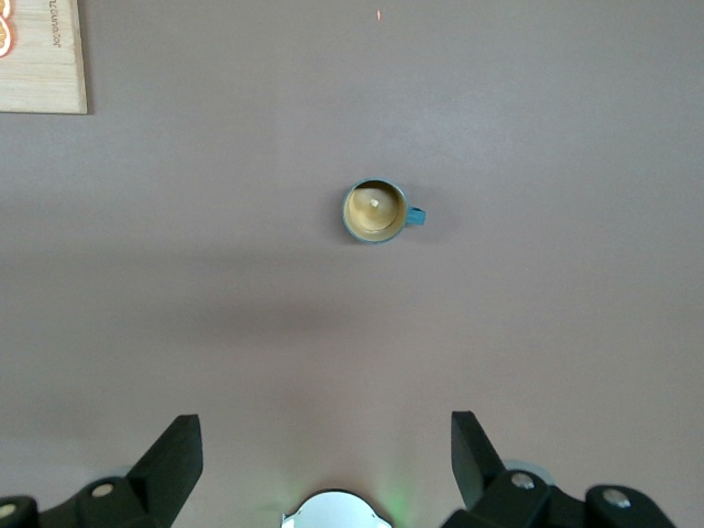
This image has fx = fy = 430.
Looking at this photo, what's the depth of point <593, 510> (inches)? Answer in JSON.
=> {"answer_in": 3.7}
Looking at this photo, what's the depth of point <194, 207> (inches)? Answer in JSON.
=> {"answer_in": 24.9}
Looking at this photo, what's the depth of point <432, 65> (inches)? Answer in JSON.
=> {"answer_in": 22.7}
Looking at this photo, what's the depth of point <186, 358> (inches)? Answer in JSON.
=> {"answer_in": 26.9}
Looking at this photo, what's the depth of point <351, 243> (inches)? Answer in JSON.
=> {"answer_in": 24.9}
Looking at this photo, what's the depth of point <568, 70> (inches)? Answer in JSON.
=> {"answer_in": 22.5}
